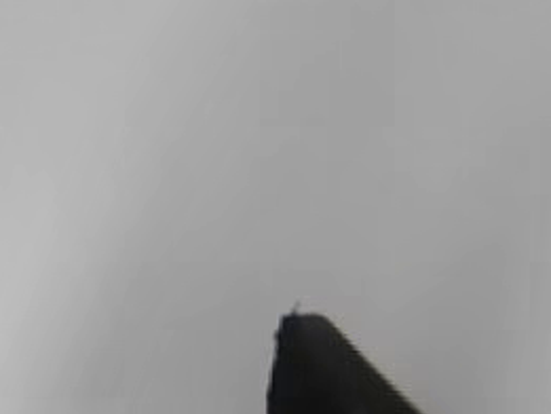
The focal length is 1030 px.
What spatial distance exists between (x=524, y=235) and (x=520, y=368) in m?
0.04

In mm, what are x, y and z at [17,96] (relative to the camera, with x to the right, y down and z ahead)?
(-85, -37, 336)

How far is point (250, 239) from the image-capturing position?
13.45 inches

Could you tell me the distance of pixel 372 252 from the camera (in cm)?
34.7

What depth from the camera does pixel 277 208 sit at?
1.129ft

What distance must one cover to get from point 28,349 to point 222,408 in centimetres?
6.5

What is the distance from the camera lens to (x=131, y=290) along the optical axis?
0.33 metres

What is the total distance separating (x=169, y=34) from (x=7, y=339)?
11.5 centimetres

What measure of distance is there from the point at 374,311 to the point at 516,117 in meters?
0.08

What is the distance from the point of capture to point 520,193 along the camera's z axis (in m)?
0.36

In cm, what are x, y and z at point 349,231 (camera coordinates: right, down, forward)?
(2.4, 0.8, 34.7)

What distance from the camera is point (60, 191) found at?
1.098 feet

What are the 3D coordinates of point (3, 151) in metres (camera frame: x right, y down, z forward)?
(-0.090, -0.018, 0.334)

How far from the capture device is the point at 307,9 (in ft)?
1.16

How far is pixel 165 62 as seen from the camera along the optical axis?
1.133 feet

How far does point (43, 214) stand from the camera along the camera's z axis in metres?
0.33

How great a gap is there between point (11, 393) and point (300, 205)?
112 millimetres

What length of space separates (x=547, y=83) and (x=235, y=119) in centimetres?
10.5
